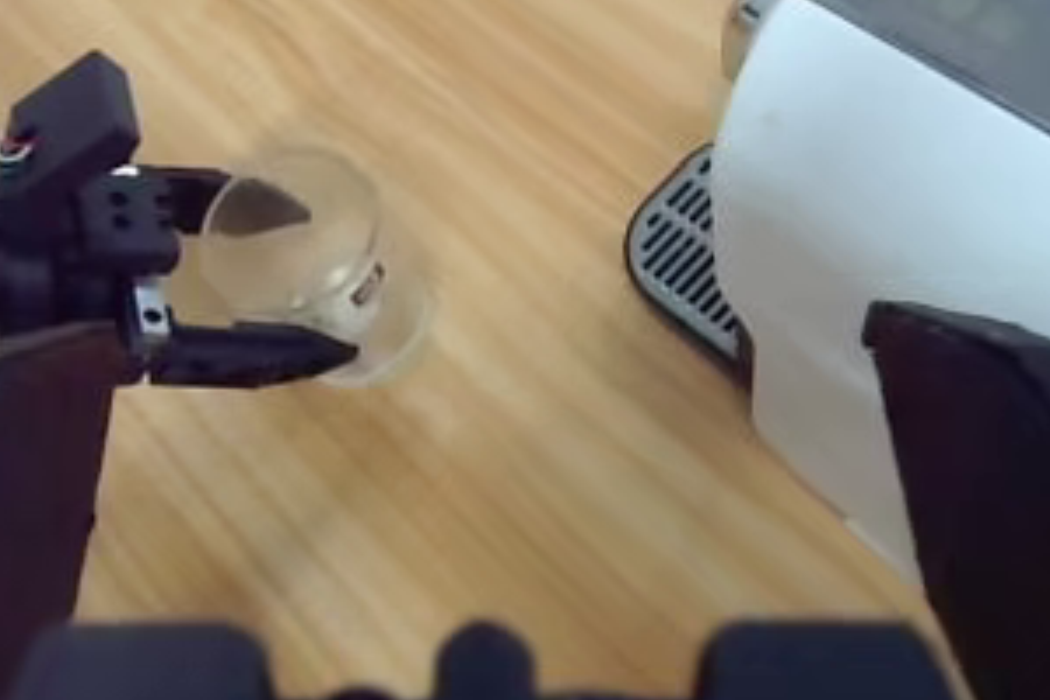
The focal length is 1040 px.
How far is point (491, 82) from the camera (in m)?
0.494
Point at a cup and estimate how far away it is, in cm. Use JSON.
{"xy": [299, 243], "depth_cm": 38.7}
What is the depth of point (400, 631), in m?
0.410
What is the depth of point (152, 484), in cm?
45.8
